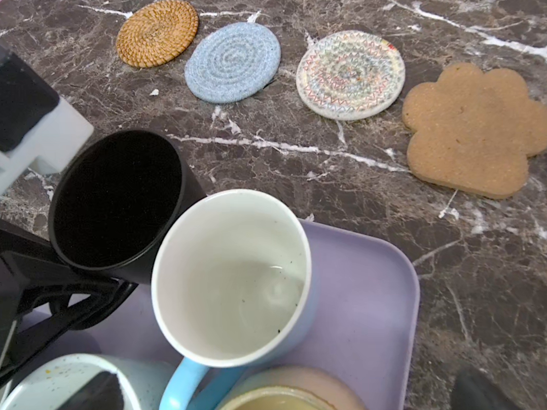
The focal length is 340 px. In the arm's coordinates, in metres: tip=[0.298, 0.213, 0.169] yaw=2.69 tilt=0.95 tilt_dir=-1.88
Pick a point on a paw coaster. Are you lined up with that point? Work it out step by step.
Paw coaster: at (477, 123)
Going straight down, the gripper lands at: (311, 385)
Gap right in the picture ≈ 0.140 m
Gap up in the picture ≈ 0.182 m
Picture right, in the arm's axes = (cos(yaw), sin(yaw)) = (cos(2.69), sin(2.69)) = (-0.900, 0.436)
Picture up, in the arm's axes = (-sin(yaw), cos(yaw)) = (-0.436, -0.900)
Move = gap right · picture right + gap up · picture up = 0.140 · (-0.900, 0.436) + 0.182 · (-0.436, -0.900) = (-0.205, -0.103) m
New position = tip + move = (0.298, 0.213) + (-0.205, -0.103) = (0.093, 0.110) m
Length of the move = √((-0.205)² + (-0.103)²) = 0.229 m
Lined up (within 0.02 m)? 0.229 ≥ 0.02, so no
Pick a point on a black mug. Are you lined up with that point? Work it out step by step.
Black mug: at (130, 187)
Going straight down, the gripper lands at: (311, 385)
Gap right in the picture ≈ -0.127 m
Gap up in the picture ≈ 0.117 m
Picture right, in the arm's axes = (cos(yaw), sin(yaw)) = (cos(2.69), sin(2.69)) = (-0.900, 0.436)
Picture up, in the arm's axes = (-sin(yaw), cos(yaw)) = (-0.436, -0.900)
Move = gap right · picture right + gap up · picture up = -0.127 · (-0.900, 0.436) + 0.117 · (-0.436, -0.900) = (0.063, -0.161) m
New position = tip + move = (0.298, 0.213) + (0.063, -0.161) = (0.361, 0.052) m
Length of the move = √(0.063² + (-0.161)²) = 0.173 m
Lined up (within 0.02 m)? 0.173 ≥ 0.02, so no
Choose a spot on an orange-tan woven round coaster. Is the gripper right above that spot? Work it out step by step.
Orange-tan woven round coaster: at (156, 35)
Going straight down, the gripper lands at: (311, 385)
Gap right in the picture ≈ -0.184 m
Gap up in the picture ≈ 0.354 m
Picture right, in the arm's axes = (cos(yaw), sin(yaw)) = (cos(2.69), sin(2.69)) = (-0.900, 0.436)
Picture up, in the arm's axes = (-sin(yaw), cos(yaw)) = (-0.436, -0.900)
Move = gap right · picture right + gap up · picture up = -0.184 · (-0.900, 0.436) + 0.354 · (-0.436, -0.900) = (0.011, -0.399) m
New position = tip + move = (0.298, 0.213) + (0.011, -0.399) = (0.309, -0.186) m
Length of the move = √(0.011² + (-0.399)²) = 0.399 m
Lined up (within 0.02 m)? 0.399 ≥ 0.02, so no
